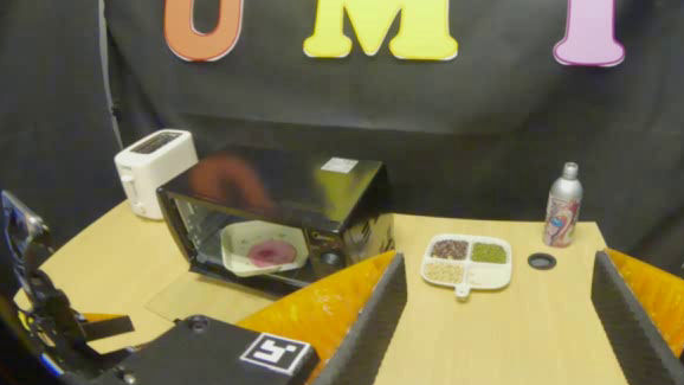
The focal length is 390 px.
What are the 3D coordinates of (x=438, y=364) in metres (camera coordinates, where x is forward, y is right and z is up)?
(0.478, 0.105, -0.281)

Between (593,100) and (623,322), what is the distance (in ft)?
2.530

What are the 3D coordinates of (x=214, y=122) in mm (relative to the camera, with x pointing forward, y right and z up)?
(983, -359, 186)

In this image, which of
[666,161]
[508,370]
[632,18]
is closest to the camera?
[508,370]

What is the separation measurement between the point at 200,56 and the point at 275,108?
0.888ft

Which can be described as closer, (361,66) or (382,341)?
(382,341)

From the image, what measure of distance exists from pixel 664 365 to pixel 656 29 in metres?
0.865

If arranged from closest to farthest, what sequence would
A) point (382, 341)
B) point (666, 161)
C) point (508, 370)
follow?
point (382, 341), point (508, 370), point (666, 161)

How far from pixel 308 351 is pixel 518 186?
0.837m

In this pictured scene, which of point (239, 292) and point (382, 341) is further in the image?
point (239, 292)

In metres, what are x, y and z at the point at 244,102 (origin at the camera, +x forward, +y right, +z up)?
(0.923, -0.260, 0.236)

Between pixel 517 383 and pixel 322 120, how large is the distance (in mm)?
737

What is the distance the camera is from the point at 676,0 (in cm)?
46.7

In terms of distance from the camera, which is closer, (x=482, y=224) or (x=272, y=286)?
(x=272, y=286)

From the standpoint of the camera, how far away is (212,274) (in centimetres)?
65.9

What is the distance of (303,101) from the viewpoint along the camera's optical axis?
0.889m

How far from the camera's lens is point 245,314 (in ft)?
2.006

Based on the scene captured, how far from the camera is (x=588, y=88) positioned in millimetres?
649

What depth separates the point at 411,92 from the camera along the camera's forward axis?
2.627 ft

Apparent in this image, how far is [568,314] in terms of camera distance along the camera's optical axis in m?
0.497

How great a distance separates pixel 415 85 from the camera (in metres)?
0.789

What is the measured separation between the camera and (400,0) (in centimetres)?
71.7

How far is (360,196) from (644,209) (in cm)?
73.1
